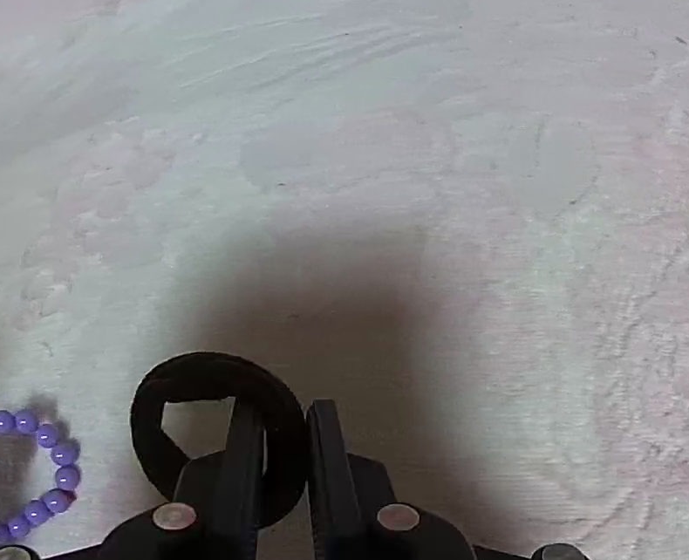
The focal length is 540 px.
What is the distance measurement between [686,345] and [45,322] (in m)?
0.269

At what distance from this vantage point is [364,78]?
263mm

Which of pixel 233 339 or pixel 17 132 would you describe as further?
pixel 17 132

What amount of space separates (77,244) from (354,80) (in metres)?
0.167

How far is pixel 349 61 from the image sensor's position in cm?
27.4

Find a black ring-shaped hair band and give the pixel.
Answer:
(217, 431)

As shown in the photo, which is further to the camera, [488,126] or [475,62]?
[475,62]

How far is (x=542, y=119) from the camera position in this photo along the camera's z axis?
0.721ft

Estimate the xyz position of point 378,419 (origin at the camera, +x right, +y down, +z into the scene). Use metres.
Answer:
(0.011, 0.044, 0.167)

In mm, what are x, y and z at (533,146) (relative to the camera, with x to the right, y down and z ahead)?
(81, -55, 213)

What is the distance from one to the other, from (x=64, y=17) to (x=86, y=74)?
17.5 centimetres

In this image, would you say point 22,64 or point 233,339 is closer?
point 233,339

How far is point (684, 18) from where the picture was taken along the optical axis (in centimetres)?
24.1

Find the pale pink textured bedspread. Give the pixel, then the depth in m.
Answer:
(444, 139), 0.225 m

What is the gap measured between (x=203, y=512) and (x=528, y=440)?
0.108 metres

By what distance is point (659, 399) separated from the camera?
147 millimetres

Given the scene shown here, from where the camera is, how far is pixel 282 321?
0.195m

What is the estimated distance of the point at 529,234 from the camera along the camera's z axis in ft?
0.627

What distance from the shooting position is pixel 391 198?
214mm
